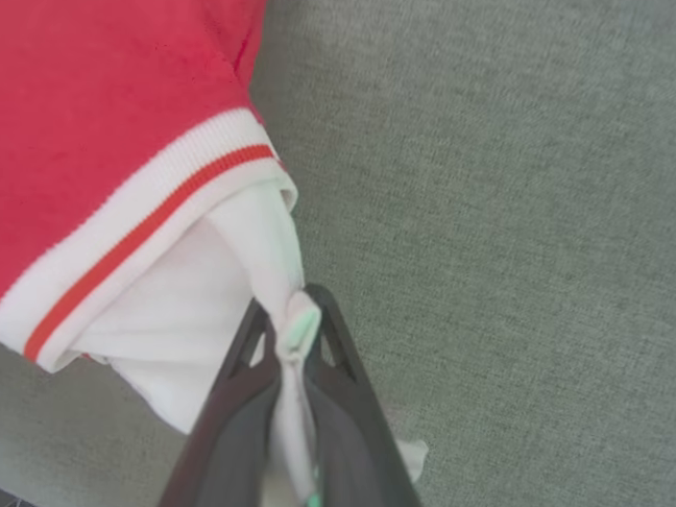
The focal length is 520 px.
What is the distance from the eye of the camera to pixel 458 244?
0.179 m

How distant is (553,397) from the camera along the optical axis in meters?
0.178

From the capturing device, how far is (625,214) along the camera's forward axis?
0.170 metres

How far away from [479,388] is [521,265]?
0.143 feet

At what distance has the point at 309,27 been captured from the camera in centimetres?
16.8

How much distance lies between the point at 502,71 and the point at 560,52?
18 mm

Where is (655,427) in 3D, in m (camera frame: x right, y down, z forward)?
(0.100, 0.055, 0.177)

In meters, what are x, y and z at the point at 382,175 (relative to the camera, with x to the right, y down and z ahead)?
(0.015, -0.027, 0.177)

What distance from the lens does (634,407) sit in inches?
6.98

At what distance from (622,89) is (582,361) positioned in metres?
0.087

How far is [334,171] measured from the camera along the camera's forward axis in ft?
0.582

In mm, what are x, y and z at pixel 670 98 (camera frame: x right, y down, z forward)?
(102, -48, 163)

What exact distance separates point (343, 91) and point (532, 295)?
92mm

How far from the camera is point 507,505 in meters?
0.172

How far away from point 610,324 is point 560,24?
0.097 meters

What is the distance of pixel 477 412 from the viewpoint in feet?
0.594

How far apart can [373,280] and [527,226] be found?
0.174 ft

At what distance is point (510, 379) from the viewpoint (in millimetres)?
181
